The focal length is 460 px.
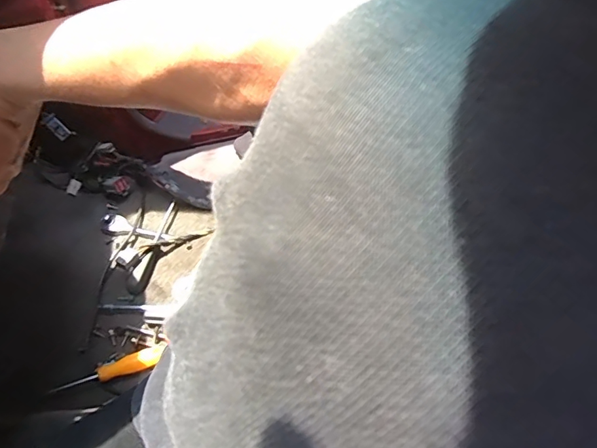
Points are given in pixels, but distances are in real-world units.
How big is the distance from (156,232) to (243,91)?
0.636 meters

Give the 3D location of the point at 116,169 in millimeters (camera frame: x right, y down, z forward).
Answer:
(-353, -105, 901)

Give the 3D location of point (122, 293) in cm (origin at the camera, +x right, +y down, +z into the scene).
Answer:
(-27.2, 10.8, 71.6)

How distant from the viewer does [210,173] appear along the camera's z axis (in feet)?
2.977

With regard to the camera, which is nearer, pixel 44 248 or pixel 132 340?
pixel 132 340

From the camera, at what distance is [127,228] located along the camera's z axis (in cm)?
80.4

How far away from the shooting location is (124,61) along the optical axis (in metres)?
0.224

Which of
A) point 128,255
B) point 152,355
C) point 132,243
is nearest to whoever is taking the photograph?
point 152,355

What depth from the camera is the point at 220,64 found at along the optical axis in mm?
200

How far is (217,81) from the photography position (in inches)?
8.15

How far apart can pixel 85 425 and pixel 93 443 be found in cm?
2.7

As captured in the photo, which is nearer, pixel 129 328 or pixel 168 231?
pixel 129 328

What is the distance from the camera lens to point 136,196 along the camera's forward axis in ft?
2.819

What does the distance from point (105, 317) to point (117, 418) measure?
340mm

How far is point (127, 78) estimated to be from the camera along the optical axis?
228 mm

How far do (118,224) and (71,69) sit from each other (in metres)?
0.609

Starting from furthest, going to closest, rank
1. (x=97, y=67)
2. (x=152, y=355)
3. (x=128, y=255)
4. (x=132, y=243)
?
(x=132, y=243) → (x=128, y=255) → (x=152, y=355) → (x=97, y=67)

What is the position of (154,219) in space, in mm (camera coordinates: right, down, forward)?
(-258, -9, 828)

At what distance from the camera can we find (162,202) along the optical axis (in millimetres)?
857

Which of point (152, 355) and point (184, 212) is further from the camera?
point (184, 212)

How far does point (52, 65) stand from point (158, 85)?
6.3cm

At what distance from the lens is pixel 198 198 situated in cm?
81.7

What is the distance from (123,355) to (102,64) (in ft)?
1.648
